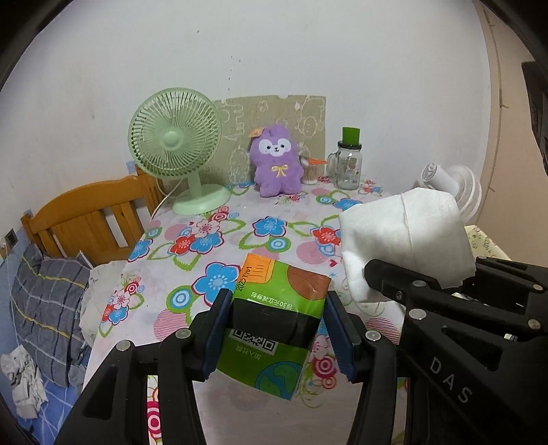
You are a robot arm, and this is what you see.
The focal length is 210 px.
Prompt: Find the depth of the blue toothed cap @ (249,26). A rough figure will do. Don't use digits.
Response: no blue toothed cap visible

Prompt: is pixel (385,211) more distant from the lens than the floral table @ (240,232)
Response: no

